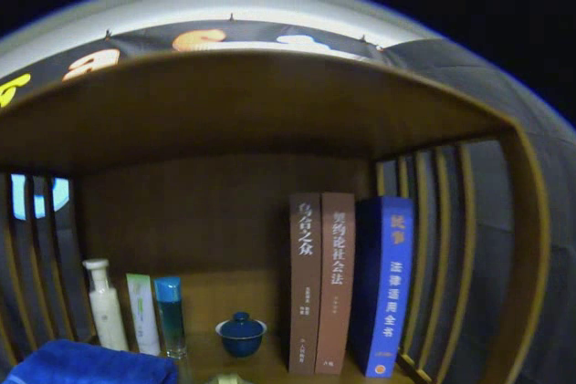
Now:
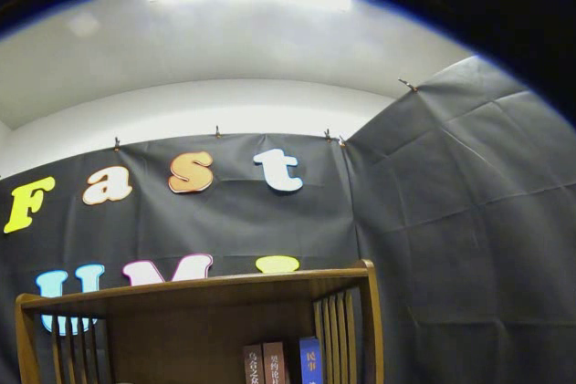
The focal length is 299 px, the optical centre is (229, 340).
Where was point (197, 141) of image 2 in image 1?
[207, 24]
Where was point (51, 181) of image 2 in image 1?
[26, 77]
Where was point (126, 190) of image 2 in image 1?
[116, 61]
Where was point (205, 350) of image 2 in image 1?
[218, 213]
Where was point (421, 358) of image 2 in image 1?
[476, 266]
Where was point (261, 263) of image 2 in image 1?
hidden
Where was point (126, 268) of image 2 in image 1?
hidden
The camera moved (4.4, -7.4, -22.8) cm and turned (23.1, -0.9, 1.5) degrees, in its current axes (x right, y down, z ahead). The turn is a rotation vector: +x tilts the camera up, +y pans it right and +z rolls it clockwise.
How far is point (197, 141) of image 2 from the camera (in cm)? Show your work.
Match in image 1: (207, 24)
Lens distortion: too large to triangulate
Depth by eye ≈ 115.8 cm
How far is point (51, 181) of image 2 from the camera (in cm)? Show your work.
Match in image 1: (26, 77)
Lens distortion: too large to triangulate
Depth by eye ≈ 110.8 cm
